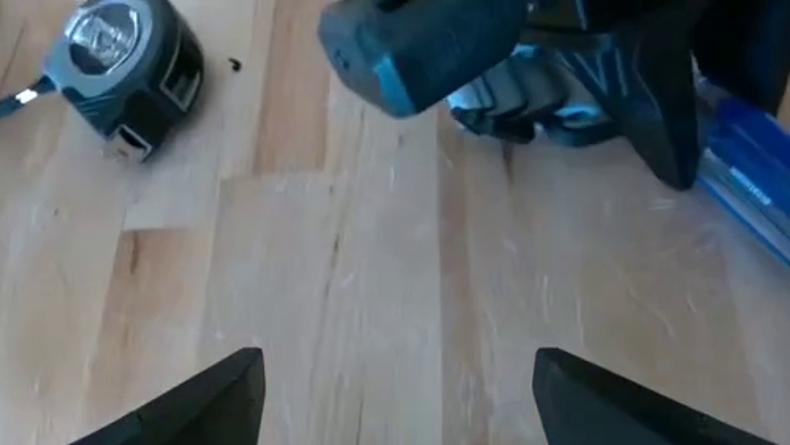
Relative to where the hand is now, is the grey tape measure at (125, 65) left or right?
Left.
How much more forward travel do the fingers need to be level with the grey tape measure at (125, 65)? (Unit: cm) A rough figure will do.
12 cm.
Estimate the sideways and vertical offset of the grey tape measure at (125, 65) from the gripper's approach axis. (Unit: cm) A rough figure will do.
Left by 10 cm, then up by 7 cm.
